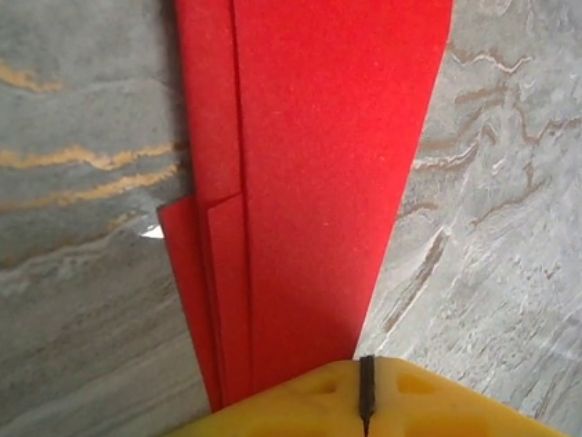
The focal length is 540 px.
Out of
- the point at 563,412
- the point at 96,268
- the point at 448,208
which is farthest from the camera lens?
the point at 563,412

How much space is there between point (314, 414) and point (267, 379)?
0.010m

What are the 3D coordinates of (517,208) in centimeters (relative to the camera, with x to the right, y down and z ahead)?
(5.9, -0.3, 13.6)

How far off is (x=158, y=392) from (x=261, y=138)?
33mm

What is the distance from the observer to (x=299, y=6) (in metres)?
0.063

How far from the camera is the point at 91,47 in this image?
51 mm

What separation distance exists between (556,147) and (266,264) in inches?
4.36

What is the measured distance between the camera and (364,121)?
0.078m

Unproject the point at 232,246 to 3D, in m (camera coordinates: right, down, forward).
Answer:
(-0.007, 0.003, 0.068)

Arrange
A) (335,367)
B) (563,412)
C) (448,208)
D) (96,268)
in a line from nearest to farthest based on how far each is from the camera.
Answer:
1. (96,268)
2. (335,367)
3. (448,208)
4. (563,412)

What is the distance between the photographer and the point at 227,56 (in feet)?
0.194

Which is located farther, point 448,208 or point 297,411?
point 448,208

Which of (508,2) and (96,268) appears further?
(508,2)

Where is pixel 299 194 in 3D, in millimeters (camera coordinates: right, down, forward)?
(1, -3, 73)

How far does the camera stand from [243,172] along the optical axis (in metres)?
0.066

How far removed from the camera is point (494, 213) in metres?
0.126

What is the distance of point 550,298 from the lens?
18.0 centimetres

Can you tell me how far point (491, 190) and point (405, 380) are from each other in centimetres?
5.9

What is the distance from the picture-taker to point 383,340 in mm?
104

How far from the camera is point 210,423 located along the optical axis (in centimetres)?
7.1

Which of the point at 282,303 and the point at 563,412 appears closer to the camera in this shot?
the point at 282,303

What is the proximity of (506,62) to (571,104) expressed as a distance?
0.050 metres

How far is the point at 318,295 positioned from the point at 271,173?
0.90 inches
